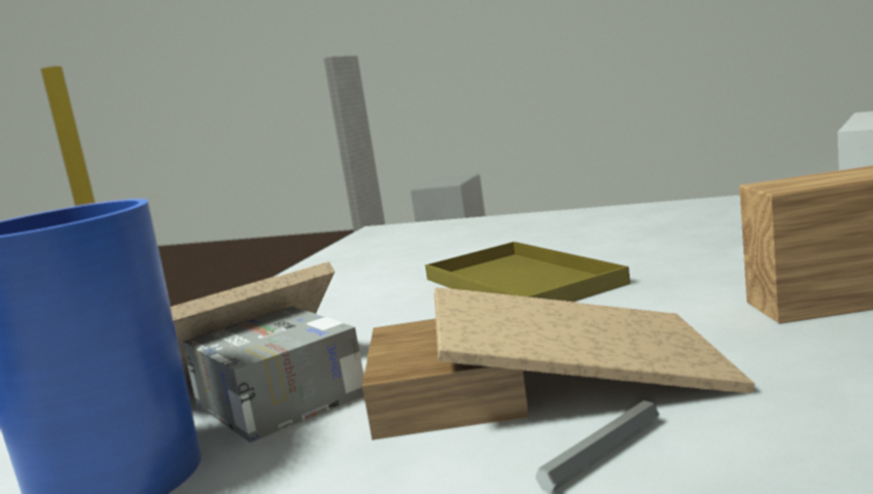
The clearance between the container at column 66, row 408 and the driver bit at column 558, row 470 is 14 cm.
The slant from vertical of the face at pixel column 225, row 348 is 90°.
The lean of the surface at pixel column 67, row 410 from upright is 1°.
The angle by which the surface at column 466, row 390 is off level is 90°.
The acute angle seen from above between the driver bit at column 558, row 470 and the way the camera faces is 51°.
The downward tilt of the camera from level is 12°.
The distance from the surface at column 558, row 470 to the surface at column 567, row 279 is 25 cm.
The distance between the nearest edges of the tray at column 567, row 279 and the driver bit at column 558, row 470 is 14 cm.
